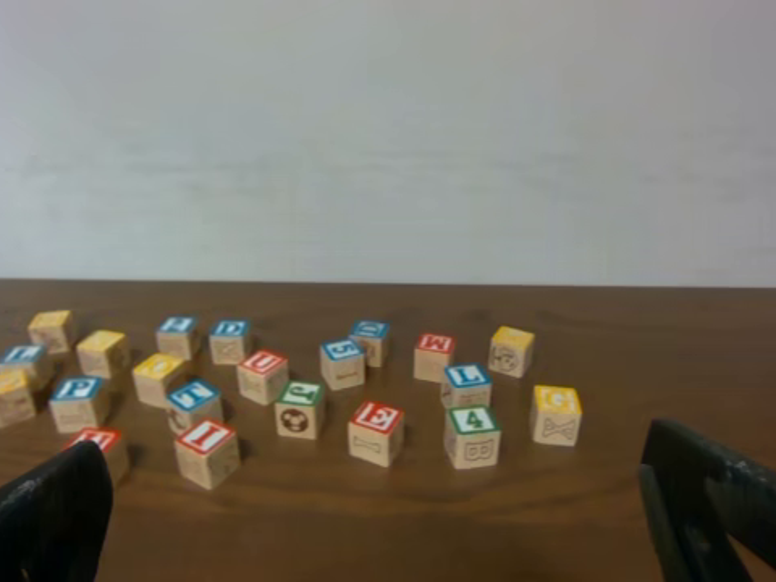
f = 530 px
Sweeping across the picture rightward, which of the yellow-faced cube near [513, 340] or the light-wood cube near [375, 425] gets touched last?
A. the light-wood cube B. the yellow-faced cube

B

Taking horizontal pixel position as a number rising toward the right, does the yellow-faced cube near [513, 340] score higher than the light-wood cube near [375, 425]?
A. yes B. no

A

